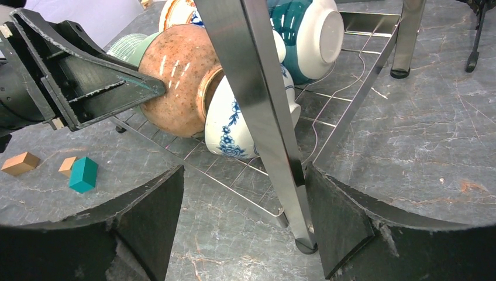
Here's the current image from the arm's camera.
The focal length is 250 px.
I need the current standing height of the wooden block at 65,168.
Approximately 2.5 cm

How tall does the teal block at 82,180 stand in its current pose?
Approximately 2.6 cm

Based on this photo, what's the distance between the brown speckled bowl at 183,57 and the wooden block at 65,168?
Approximately 31.3 cm

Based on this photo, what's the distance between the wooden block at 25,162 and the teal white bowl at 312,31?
Approximately 54.1 cm

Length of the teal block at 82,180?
Approximately 5.6 cm

